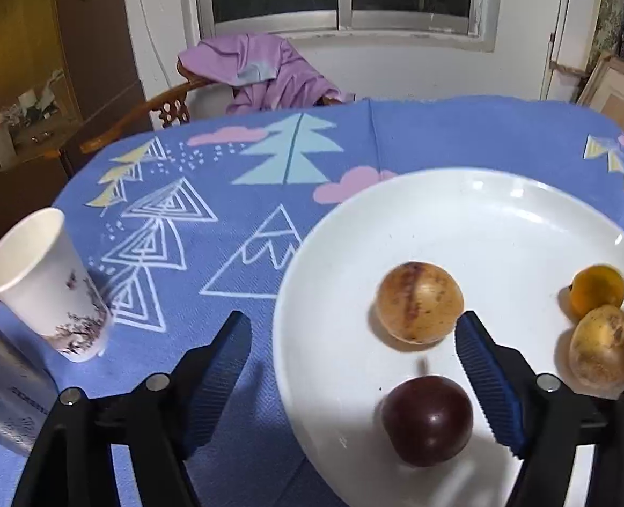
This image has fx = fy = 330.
closer: the white plate located at (492, 212) or the dark red fruit located at (427, 418) - The dark red fruit
the white plate located at (492, 212) to the bench located at (411, 137) dist - 14.6 centimeters
distance camera to the bench located at (411, 137) - 32.7 centimeters
the russet brown fruit located at (419, 303) distance to camera - 14.1 centimeters
